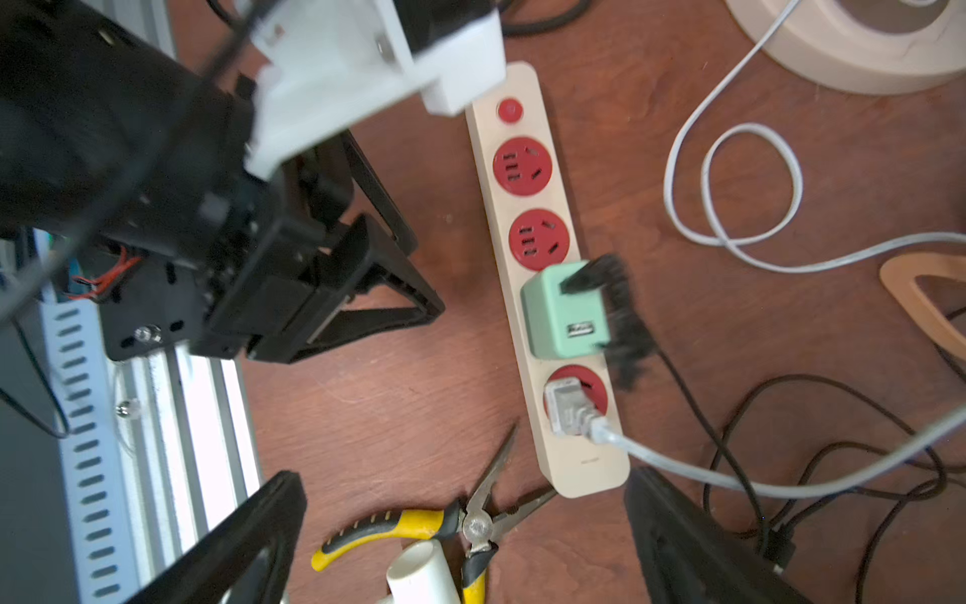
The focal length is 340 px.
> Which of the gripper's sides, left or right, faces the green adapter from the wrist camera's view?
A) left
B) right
B
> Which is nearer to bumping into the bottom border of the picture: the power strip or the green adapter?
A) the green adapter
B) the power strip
A
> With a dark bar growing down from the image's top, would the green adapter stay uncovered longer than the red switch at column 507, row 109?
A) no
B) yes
B
